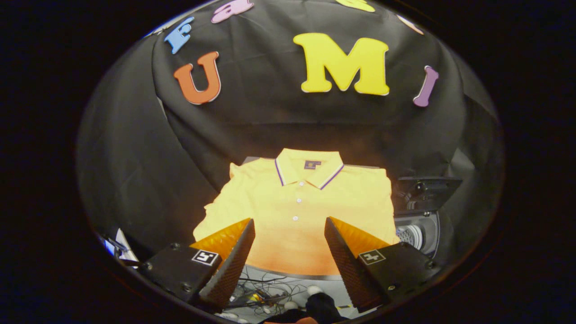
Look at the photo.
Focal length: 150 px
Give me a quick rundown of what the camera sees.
A polo shirt is laid out in front of two gripper fingers, with a black cloth backdrop behind it. Colourful cut-out letters are fixed to the backdrop, and there's a tangle of cables near the bottom of the view.

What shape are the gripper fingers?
Tapered wedges

The point at (284,102) — depth, in inches?
22.9

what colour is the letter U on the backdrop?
The U is orange-red.

Report the depth value at the point at (194,190). (in inches)
32.6

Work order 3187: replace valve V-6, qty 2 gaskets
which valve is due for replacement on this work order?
V-6

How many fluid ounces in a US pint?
16 US fluid ounces

Estimate the camera's range to the flat yellow polo shirt at pixel (296,211). (in inches)
10.1

